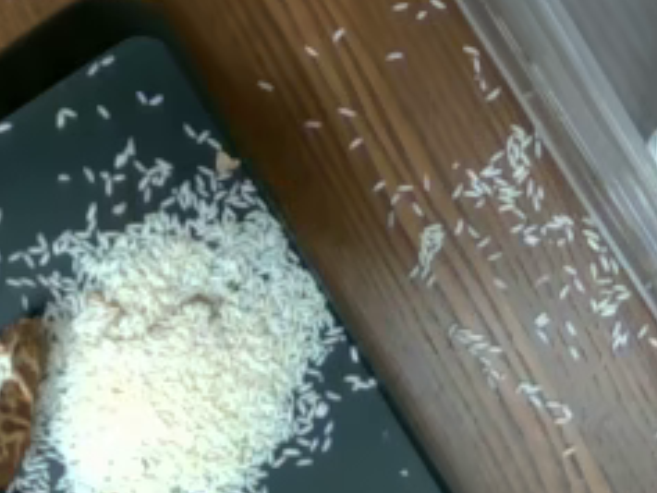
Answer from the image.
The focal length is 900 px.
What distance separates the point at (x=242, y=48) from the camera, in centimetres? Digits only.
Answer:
34.9
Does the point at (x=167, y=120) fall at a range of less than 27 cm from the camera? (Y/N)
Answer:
N
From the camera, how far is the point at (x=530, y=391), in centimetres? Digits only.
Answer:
35.3
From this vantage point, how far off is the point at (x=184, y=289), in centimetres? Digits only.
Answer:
35.5
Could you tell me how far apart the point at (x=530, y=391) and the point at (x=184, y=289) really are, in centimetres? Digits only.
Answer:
14.1
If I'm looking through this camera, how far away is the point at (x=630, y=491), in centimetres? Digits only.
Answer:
35.4
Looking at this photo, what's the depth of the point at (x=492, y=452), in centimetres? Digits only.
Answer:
35.6
